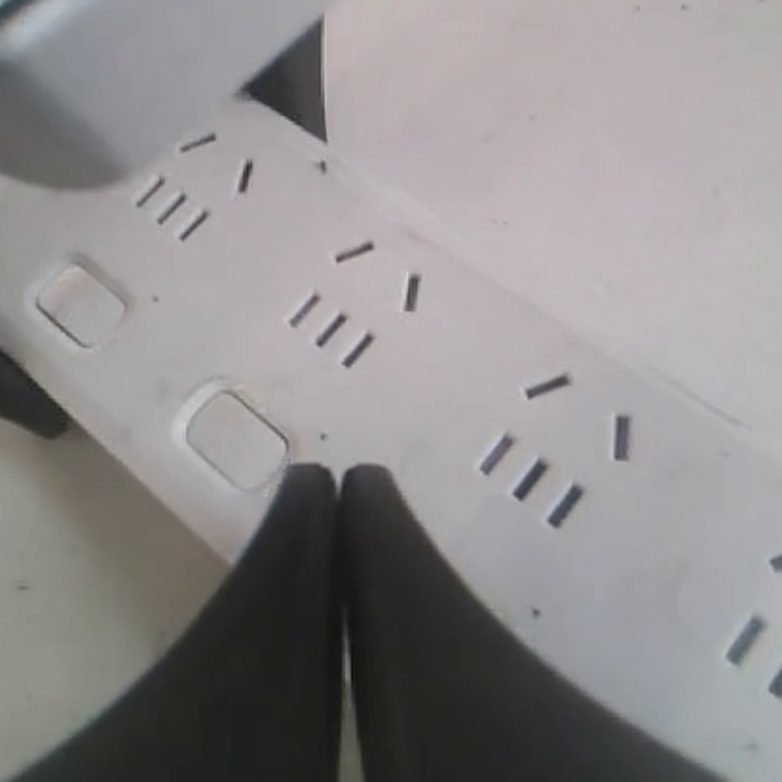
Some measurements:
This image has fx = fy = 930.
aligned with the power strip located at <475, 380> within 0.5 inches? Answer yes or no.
no
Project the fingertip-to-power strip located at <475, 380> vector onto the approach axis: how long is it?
0.8 inches
